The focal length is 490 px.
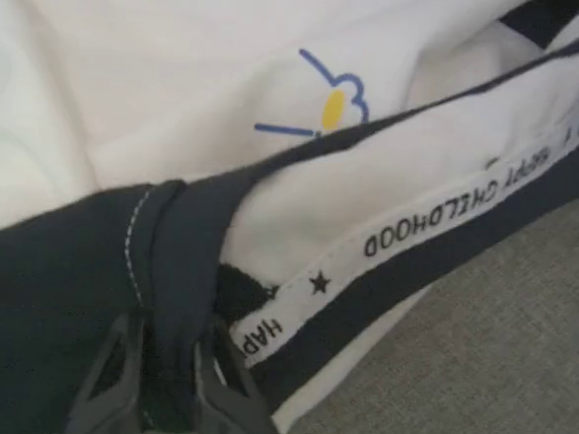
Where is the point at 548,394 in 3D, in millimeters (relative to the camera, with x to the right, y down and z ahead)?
(68, 47, 140)

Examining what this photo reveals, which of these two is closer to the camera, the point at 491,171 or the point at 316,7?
the point at 491,171

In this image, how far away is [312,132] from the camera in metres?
0.138

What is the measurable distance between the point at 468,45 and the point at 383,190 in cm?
8.1

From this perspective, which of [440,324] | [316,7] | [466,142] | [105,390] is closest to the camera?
[105,390]

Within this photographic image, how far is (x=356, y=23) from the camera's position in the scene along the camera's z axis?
14.8 cm

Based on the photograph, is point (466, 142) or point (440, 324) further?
point (440, 324)

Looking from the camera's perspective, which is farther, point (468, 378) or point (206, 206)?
point (468, 378)

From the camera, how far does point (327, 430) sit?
0.124 m

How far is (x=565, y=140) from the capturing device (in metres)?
0.140

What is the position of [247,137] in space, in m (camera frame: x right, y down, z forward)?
(-0.012, -0.022, 0.137)

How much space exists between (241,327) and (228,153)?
52 mm

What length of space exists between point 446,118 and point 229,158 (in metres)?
0.053

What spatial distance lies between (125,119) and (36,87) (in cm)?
2.6

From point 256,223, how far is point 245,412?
45 mm

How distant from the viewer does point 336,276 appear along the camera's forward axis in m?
0.114

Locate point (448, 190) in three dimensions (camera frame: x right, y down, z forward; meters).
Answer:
(0.035, -0.005, 0.120)

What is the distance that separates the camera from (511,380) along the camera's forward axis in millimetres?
140

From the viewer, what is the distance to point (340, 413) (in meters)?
0.126

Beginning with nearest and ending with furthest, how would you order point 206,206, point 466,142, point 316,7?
point 206,206 → point 466,142 → point 316,7

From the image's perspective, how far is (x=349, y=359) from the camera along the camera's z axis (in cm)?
13.0

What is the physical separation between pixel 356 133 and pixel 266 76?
0.035 metres

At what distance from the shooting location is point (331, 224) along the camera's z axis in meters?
0.114
